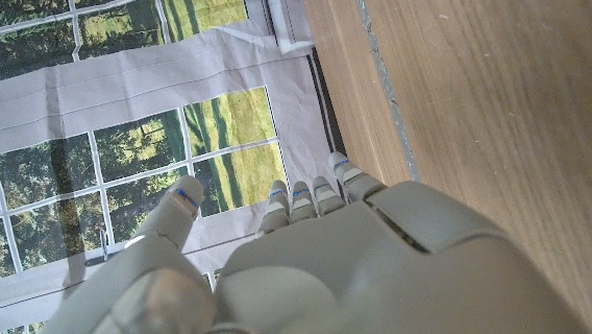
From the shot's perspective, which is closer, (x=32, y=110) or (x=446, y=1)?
(x=446, y=1)

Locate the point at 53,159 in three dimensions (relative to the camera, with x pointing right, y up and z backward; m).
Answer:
(-0.507, 0.015, -0.478)

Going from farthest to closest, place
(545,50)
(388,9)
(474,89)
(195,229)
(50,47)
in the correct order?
(50,47), (195,229), (388,9), (474,89), (545,50)

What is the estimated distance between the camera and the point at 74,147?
0.49 meters

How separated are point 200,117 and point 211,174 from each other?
0.387 feet

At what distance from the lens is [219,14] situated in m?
0.53

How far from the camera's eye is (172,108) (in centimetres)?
50.3

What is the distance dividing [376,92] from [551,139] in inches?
7.48

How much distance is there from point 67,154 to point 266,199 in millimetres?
433

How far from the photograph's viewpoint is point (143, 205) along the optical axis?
0.49 metres

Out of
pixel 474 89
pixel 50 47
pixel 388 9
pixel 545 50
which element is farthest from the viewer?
pixel 50 47

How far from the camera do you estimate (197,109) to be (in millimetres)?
503

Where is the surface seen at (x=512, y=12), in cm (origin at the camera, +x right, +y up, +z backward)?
(10.9, 7.2, -12.0)

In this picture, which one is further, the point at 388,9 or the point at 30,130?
the point at 30,130

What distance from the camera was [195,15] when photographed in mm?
530

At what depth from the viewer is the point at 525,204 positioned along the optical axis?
142 mm

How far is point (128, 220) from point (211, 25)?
0.43m

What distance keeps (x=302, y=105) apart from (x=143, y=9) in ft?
1.39

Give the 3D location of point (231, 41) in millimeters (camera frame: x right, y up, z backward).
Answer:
(-145, 261, -523)

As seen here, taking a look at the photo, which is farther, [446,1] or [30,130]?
[30,130]

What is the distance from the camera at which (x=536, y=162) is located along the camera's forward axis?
12.9cm

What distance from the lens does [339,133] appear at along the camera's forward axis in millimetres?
528

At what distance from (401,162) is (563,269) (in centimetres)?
16.0
